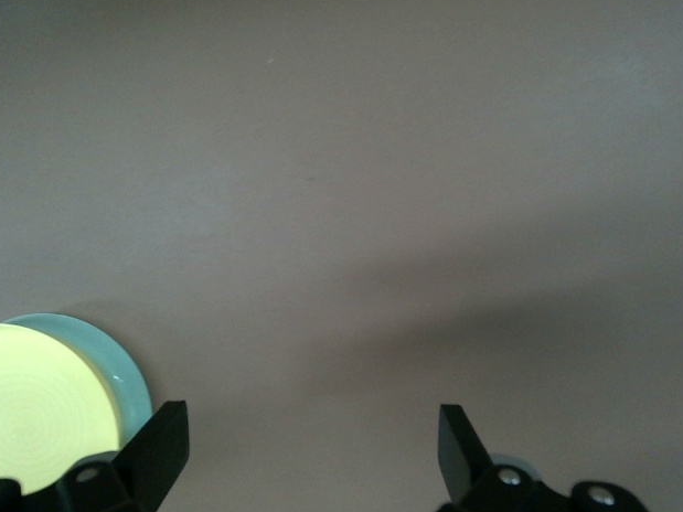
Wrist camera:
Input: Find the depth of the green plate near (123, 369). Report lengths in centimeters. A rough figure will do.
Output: 35 cm
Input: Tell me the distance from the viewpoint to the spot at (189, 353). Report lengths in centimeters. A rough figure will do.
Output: 37 cm
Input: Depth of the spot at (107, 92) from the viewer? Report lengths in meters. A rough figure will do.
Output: 0.36 m
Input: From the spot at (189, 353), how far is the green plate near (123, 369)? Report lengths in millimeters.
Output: 53 mm
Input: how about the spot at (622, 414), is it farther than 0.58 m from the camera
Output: no
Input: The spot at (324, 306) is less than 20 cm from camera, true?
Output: no
